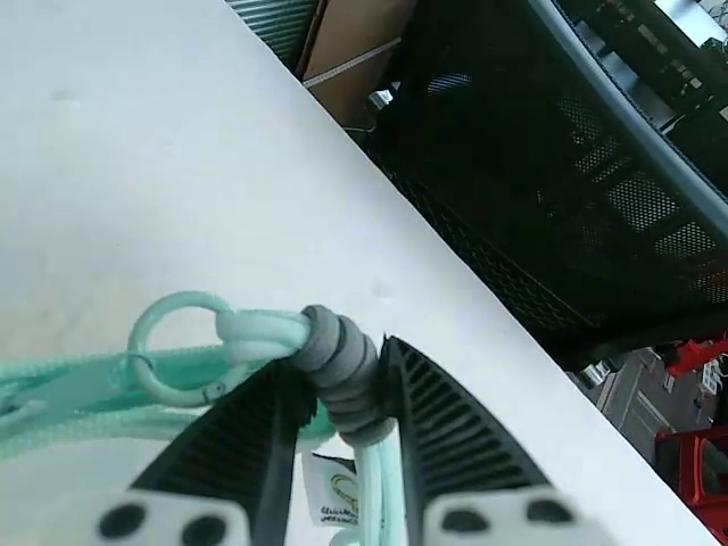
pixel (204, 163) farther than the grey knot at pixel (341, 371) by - 12 inches
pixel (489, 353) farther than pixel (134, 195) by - 3 inches
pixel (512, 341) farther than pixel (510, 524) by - 16 inches
